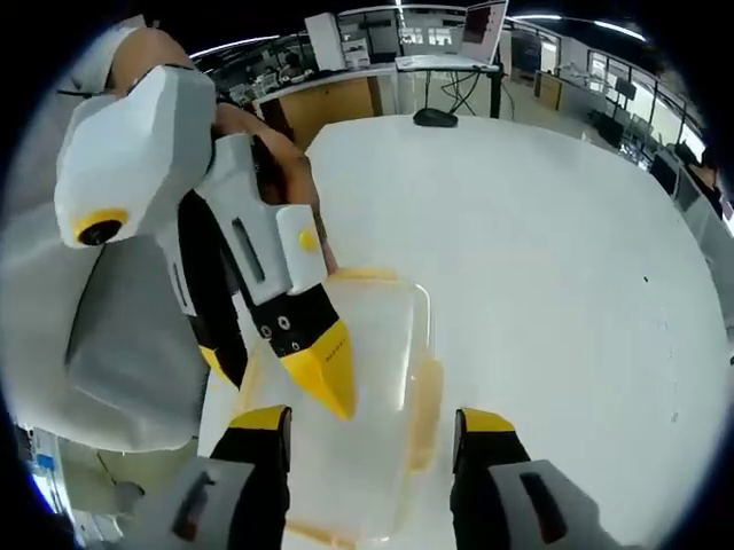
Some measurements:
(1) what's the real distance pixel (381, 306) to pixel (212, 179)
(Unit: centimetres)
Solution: 18.6 cm
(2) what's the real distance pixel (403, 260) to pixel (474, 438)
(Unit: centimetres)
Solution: 20.2 cm
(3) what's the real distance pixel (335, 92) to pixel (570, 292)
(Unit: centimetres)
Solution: 186.6 cm
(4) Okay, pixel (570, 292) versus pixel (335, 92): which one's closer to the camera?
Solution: Pixel (570, 292)
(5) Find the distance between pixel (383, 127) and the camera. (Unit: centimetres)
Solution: 45.4 cm
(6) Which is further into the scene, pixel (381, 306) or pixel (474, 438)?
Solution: Pixel (381, 306)
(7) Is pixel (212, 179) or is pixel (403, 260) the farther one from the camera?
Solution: Pixel (403, 260)
